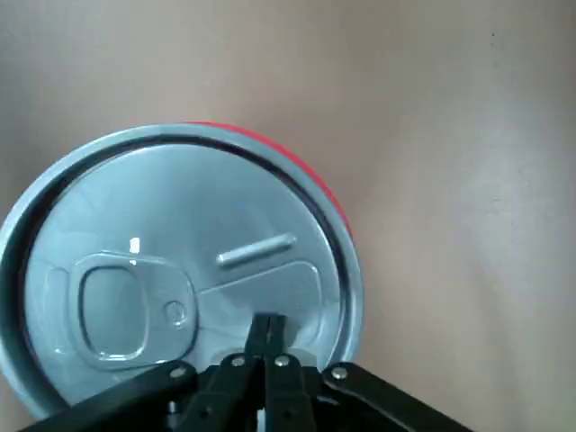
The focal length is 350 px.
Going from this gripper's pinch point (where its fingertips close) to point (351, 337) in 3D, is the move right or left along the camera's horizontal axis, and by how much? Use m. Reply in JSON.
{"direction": "right", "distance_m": 0.036}

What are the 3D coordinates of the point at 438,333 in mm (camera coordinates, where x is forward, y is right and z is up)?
(384, 165, -124)

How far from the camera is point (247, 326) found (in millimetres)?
158

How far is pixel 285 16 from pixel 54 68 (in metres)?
0.231

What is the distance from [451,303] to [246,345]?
1.066ft

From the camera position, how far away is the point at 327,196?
0.502 feet

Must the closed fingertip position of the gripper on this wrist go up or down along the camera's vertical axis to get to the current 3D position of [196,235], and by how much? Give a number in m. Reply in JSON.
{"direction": "up", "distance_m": 0.044}

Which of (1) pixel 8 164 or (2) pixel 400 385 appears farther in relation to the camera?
(2) pixel 400 385

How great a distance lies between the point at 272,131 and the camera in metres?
0.352

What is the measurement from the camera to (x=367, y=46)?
1.142 feet

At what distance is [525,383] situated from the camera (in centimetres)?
39.6

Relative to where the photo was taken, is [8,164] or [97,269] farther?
[8,164]

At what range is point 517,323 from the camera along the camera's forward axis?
1.270 feet

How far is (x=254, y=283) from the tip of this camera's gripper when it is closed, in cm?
2.4

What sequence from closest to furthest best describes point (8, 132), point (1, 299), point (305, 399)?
point (305, 399)
point (1, 299)
point (8, 132)

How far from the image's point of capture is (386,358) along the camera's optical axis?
1.260ft

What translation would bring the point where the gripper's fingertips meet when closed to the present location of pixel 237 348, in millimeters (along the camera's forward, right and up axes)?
(2, -16, -7)

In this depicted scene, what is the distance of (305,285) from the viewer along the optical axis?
0.158 metres

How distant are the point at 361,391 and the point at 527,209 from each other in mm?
373

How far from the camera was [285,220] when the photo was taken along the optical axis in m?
0.156

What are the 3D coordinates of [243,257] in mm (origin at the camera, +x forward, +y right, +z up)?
(157, -21, -17)

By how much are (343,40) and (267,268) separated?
0.284m

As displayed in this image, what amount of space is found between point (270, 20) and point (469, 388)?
1.477ft

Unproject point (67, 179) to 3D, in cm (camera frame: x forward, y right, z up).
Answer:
(15.1, -9.6, 1.8)

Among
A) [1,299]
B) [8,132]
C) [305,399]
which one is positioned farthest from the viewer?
[8,132]

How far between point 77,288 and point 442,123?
1.152 feet

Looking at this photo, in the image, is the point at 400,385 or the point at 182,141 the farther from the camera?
the point at 400,385
